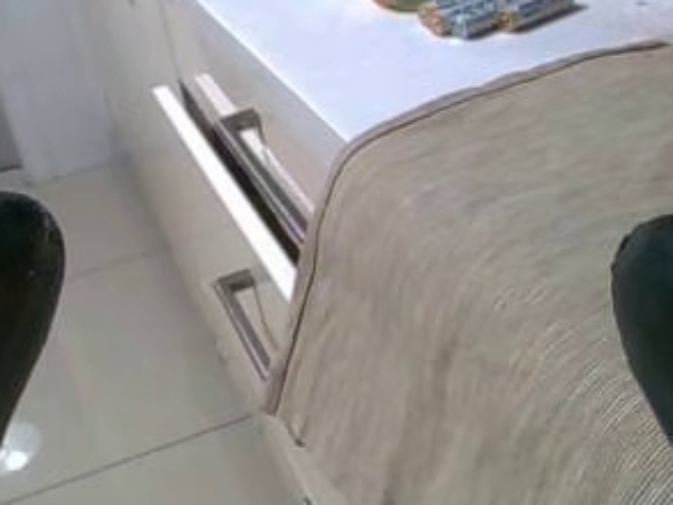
The point at (522, 247) is how far from the camera (cm)?
Answer: 33.5 centimetres
What's the depth to the point at (254, 280) (cm)?
Answer: 73.4 centimetres
Of the two, the point at (432, 480) and the point at (323, 40), which is closest to the camera?
Answer: the point at (432, 480)
